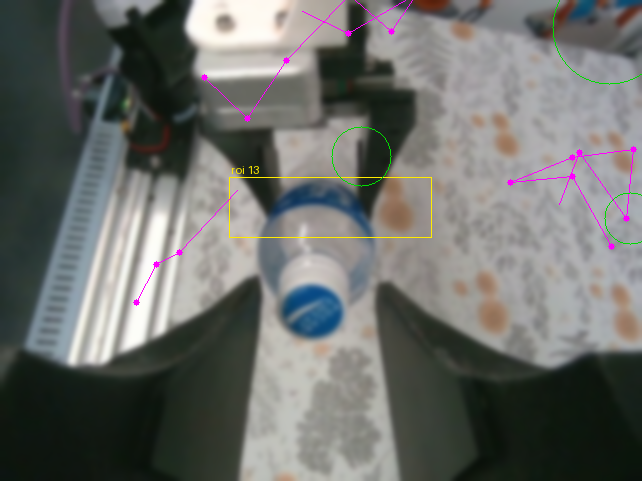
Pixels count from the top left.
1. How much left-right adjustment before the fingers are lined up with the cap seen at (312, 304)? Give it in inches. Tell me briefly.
Roughly 0.1 inches left for the cap seen at (312, 304).
